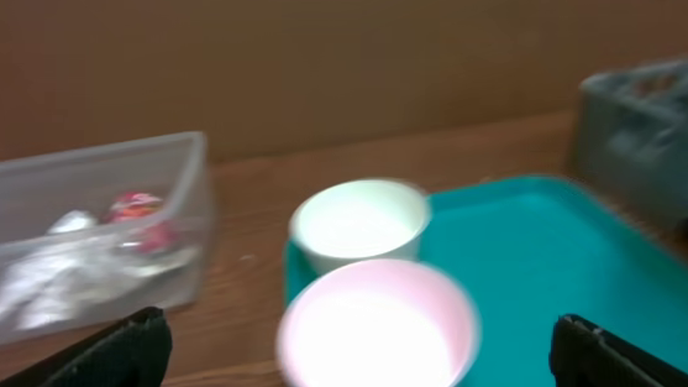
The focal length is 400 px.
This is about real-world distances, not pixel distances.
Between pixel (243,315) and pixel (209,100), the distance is 35.4 centimetres.
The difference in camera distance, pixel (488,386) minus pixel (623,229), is -9.0 centimetres.
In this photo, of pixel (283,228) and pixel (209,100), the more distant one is pixel (209,100).
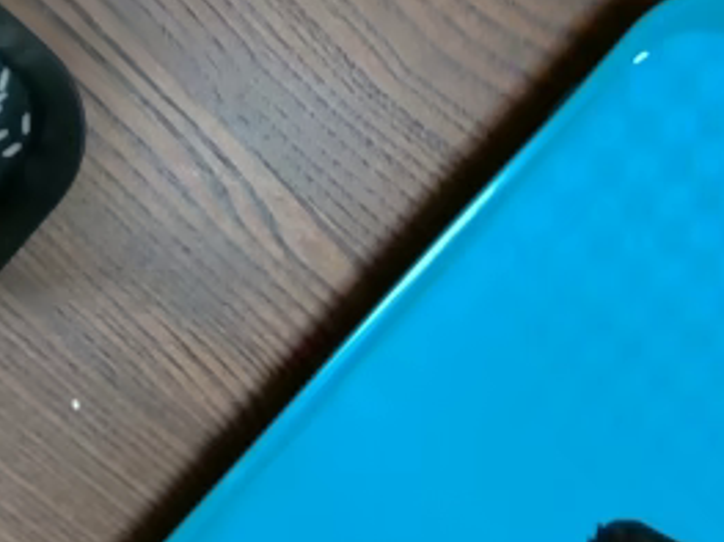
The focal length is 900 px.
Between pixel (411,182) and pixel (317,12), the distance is 6.0 centimetres.
